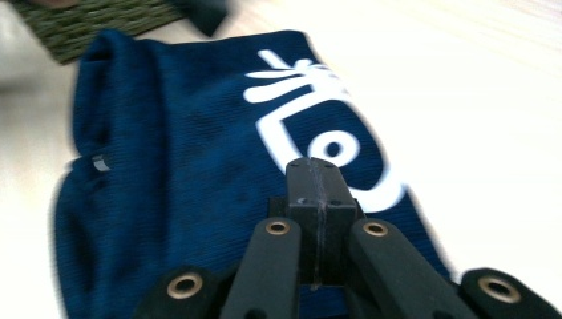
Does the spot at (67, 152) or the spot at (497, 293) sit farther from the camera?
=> the spot at (67, 152)
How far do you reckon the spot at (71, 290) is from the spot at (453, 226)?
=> ~0.195 m
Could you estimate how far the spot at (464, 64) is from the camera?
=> ~0.242 m
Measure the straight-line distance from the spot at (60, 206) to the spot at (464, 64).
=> ~0.312 m
